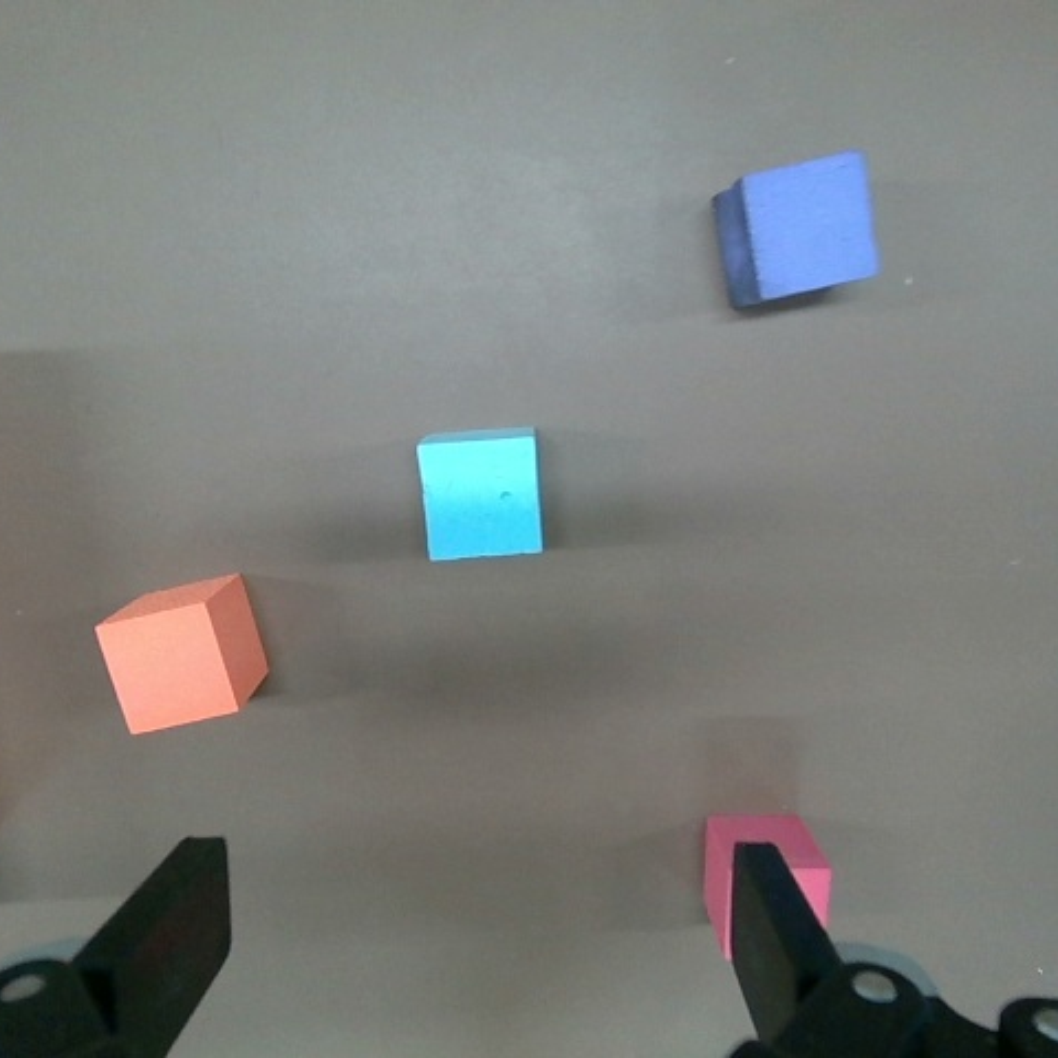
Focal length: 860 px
> Width of the orange block at 186,660 please. In mm, please.
Just about 79 millimetres.
> What's the z-distance of the free block at 799,221 from the camera (mm)?
Estimated at 402 millimetres.
> Estimate how far the free block at 799,221 lies from the orange block at 186,660 in the physical scene. In mm, please.
Somewhere around 375 millimetres.
